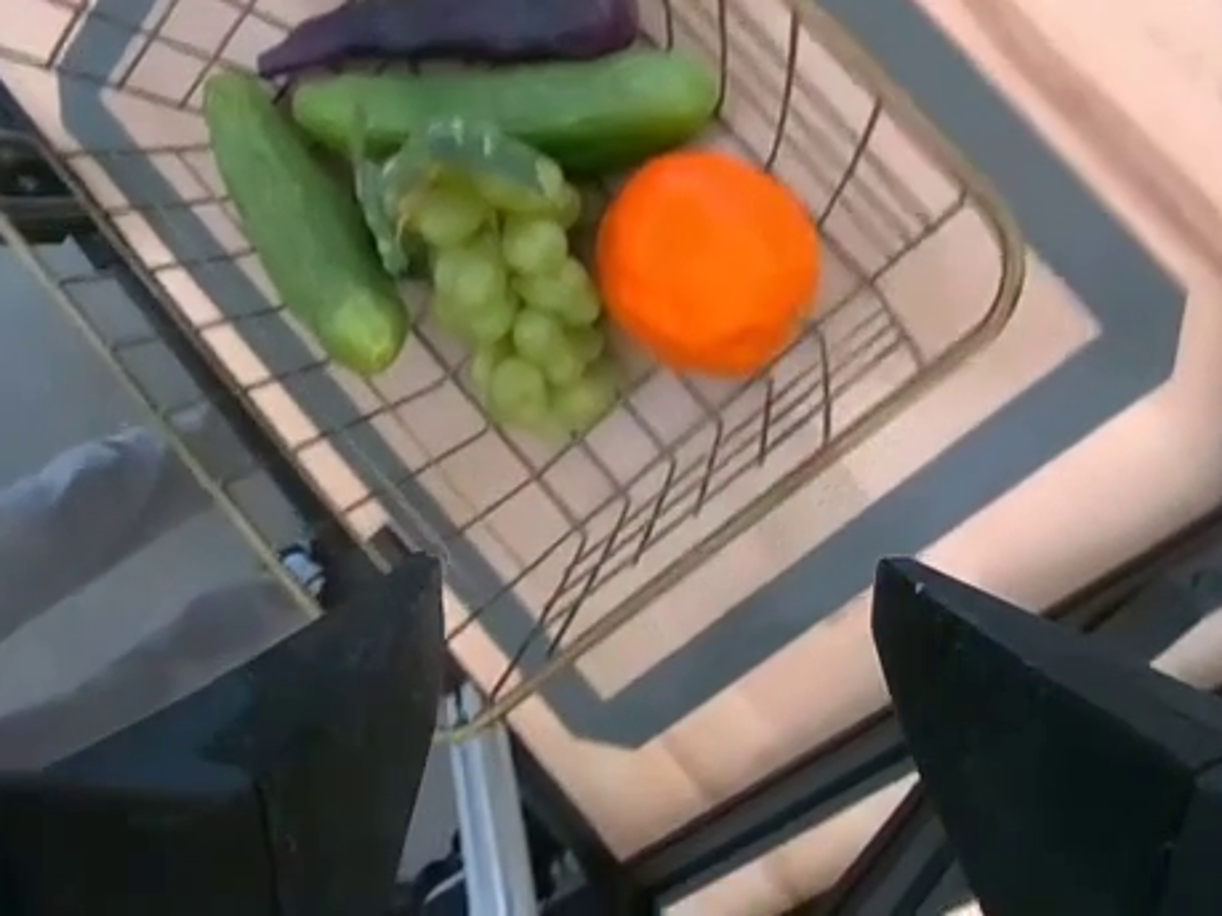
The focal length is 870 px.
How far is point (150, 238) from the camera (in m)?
0.41
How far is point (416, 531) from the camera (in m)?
0.40
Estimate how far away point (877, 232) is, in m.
0.31
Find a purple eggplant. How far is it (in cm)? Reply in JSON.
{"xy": [467, 14], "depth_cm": 30.8}
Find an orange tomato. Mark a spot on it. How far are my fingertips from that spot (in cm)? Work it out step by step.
Where the fingertips would meet: pixel (676, 592), depth: about 10.9 cm
Orange tomato: pixel (709, 256), depth: about 26.7 cm
Ahead = object depth - fingertip depth = 26.7 - 10.9 = 15.8 cm
Right of the fingertips: about 2.5 cm
Down from the fingertips: about -7.7 cm
Straight-line distance = sqrt(ahead^2 + right^2 + down^2) = sqrt(15.8^2 + 2.5^2 + (-7.7)^2) = 17.8 cm
